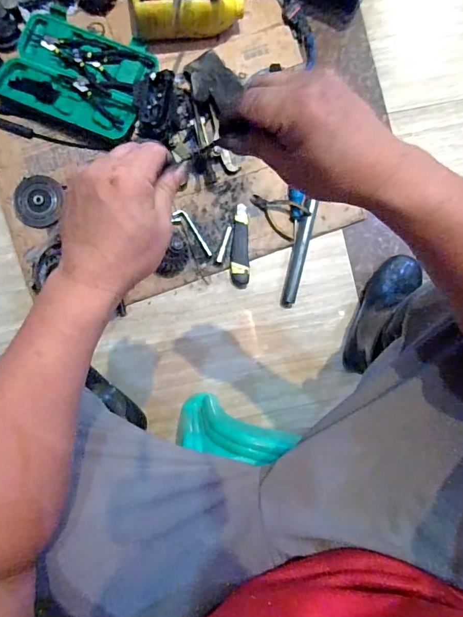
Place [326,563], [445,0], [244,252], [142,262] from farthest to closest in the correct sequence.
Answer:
[445,0], [244,252], [326,563], [142,262]

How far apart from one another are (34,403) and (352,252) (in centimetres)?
70.6

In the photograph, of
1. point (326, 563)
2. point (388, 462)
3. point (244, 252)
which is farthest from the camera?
point (244, 252)

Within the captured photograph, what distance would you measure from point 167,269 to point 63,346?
50.4cm

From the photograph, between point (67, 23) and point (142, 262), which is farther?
point (67, 23)

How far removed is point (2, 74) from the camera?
2.609 feet

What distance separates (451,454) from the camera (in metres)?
0.387

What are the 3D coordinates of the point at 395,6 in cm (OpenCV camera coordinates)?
(39.0, -72.2, 95.6)

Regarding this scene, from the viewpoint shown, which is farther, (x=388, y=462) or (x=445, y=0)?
(x=445, y=0)

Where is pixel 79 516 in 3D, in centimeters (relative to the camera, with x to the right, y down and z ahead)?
(-13.2, 18.1, 34.7)

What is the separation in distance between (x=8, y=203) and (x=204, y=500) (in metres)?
0.715

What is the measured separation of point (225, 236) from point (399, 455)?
527mm

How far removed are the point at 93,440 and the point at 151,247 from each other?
20.9 centimetres

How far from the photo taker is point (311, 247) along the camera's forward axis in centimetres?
80.1

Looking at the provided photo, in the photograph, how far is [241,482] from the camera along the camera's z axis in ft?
1.448

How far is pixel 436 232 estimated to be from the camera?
10.86 inches

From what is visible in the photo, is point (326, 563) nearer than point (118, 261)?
No

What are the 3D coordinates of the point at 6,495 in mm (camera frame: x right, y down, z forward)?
(-144, 119, 252)

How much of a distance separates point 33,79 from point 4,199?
0.847 feet

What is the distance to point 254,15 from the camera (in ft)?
2.820

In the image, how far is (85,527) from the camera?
0.350 meters

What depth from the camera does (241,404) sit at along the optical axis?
2.640 ft

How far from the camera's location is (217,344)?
2.647ft
